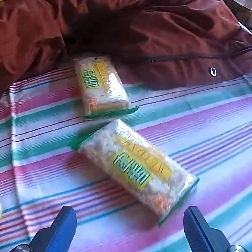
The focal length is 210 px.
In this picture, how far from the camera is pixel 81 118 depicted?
0.709 ft

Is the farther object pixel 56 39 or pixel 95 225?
pixel 56 39

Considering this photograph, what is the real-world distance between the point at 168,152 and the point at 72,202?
105 mm

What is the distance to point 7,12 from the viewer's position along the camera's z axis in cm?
17.2

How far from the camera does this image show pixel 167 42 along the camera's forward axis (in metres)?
0.254

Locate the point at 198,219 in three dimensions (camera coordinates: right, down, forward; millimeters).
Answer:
(37, 46, 91)

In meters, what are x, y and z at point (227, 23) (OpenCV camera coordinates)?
(0.164, -0.175, 0.278)

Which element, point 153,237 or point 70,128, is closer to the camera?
point 153,237

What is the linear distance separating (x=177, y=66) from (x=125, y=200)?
18.2cm

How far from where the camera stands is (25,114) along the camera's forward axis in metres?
0.212

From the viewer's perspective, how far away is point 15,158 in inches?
6.97

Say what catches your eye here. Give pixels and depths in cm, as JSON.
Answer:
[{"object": "crumpled maroon padded jacket", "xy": [101, 28], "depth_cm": 26.8}]

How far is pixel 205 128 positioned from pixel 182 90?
64 millimetres

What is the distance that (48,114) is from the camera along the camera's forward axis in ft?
0.704

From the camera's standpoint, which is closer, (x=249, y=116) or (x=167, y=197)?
(x=167, y=197)

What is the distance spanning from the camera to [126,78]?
26.2 centimetres

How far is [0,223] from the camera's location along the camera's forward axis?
13.8 centimetres

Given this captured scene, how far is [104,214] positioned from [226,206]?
0.386 feet
